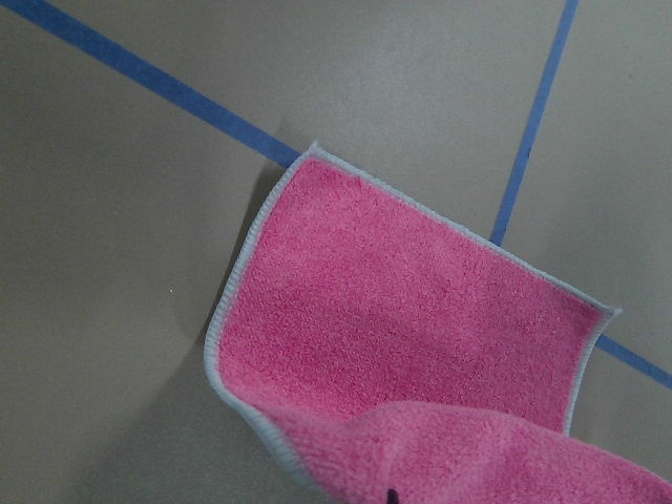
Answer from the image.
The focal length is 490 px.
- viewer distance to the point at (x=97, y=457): 7.9 in.
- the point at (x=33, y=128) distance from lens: 7.4 in.
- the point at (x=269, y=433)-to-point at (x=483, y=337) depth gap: 4.8 in.
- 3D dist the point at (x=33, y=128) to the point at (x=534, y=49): 11.2 in.
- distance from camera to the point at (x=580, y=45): 13.0 in.
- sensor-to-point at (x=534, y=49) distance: 12.2 in.
